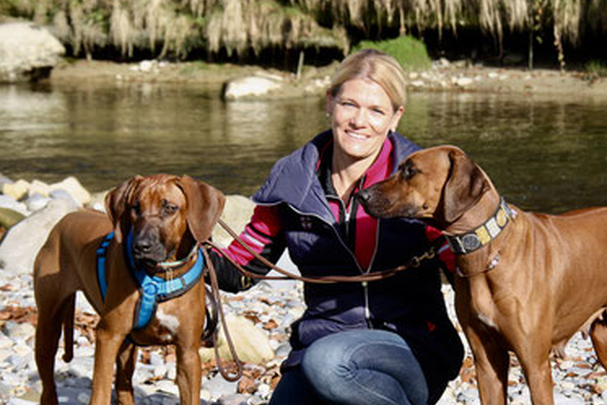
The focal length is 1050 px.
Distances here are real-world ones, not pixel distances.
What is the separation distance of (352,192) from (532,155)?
32.0ft

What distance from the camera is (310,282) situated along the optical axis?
14.0 feet

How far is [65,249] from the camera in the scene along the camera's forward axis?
4.29 m

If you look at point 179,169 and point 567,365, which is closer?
point 567,365

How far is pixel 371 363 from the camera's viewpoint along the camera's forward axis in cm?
407

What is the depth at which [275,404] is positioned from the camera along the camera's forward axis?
14.1 ft

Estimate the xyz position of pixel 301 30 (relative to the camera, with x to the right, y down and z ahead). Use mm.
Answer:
(-29, -3703, 22790)

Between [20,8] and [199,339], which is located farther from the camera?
[20,8]

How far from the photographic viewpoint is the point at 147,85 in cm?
2321

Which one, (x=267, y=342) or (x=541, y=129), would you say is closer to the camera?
(x=267, y=342)

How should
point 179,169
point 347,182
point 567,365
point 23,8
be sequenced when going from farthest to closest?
point 23,8 > point 179,169 > point 567,365 > point 347,182

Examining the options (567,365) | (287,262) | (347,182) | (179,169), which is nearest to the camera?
(347,182)

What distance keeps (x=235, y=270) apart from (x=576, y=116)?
13.7 metres

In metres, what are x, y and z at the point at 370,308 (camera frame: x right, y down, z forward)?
(0.27, 0.43, 4.24)

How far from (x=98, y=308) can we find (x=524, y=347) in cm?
163

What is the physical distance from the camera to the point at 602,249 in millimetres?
3833

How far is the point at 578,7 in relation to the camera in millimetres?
20437

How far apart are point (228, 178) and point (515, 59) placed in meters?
10.8

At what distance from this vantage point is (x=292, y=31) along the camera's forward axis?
22.8 metres

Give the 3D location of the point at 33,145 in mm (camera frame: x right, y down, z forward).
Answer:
(-3839, -806, 15263)

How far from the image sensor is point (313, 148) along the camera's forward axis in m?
4.33

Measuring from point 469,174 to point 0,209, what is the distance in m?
6.38

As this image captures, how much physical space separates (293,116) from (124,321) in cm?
1444
